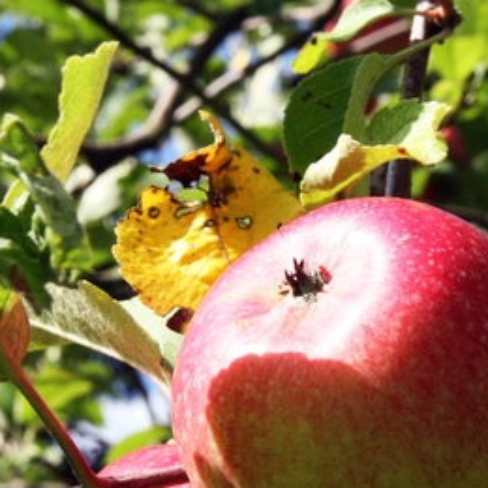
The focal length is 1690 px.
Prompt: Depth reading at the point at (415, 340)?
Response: ~30.4 cm

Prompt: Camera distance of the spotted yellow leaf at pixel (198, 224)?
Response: ~36.3 cm

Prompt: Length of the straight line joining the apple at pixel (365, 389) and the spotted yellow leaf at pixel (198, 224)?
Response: ~8.0 cm

